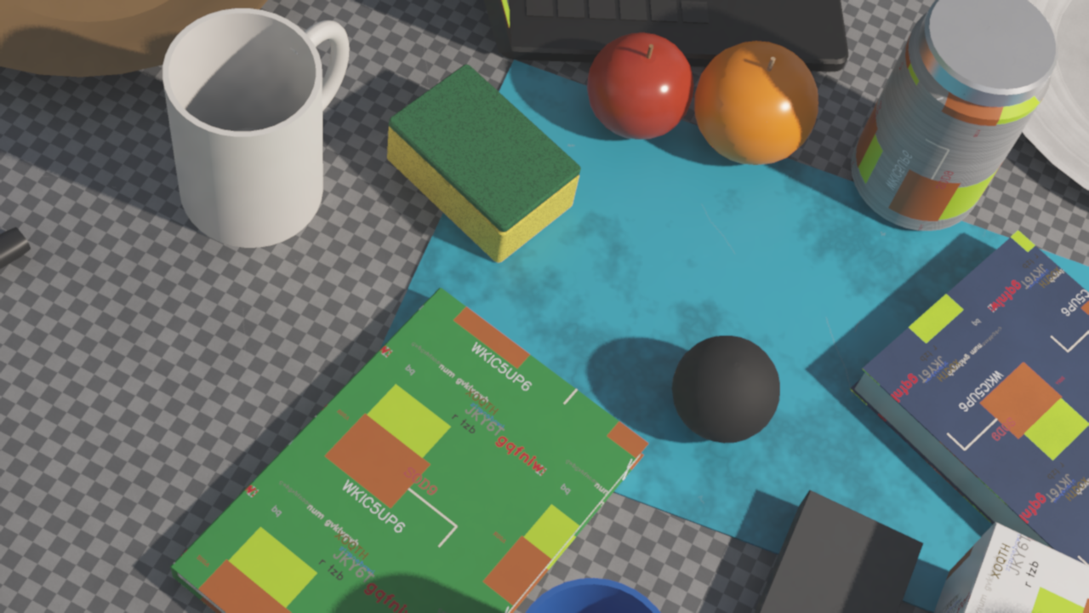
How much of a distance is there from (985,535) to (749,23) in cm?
35.9

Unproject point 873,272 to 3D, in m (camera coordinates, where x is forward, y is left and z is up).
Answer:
(0.967, -0.188, 0.020)

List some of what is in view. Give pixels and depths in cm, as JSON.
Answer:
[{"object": "ball", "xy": [726, 389], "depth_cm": 86.0}, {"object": "jar", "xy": [953, 110], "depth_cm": 87.9}]

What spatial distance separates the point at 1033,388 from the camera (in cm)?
91.3

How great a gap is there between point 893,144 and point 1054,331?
0.446ft

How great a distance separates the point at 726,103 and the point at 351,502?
1.003 feet

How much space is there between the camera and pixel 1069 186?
1.013 meters

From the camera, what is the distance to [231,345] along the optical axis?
35.53 inches

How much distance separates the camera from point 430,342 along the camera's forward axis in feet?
2.938

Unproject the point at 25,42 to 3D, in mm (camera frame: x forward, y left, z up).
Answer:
(963, 295, 150)

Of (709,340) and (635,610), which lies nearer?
(635,610)

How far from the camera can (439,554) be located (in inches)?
33.09

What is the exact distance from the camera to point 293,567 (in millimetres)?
829

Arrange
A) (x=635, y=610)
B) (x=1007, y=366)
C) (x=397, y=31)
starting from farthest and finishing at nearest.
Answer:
1. (x=397, y=31)
2. (x=1007, y=366)
3. (x=635, y=610)

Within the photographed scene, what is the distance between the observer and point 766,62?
94.7cm

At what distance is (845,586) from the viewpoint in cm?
84.9

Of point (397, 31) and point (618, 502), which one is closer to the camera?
point (618, 502)

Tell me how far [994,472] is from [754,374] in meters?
0.141
